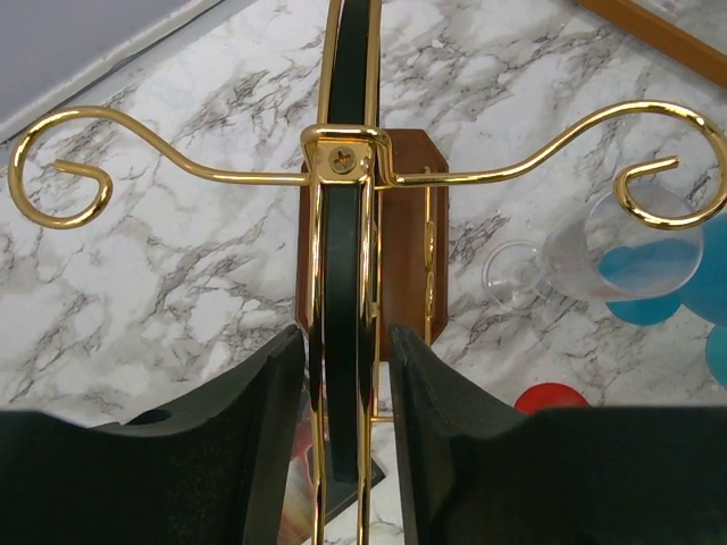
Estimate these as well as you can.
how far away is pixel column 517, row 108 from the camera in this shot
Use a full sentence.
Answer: Relative to the camera, pixel column 517, row 108 sits at a depth of 0.423 m.
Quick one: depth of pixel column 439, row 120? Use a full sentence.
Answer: Pixel column 439, row 120 appears at a camera distance of 0.427 m.
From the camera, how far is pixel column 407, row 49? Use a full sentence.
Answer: Seen from the camera, pixel column 407, row 49 lies at a depth of 0.435 m.
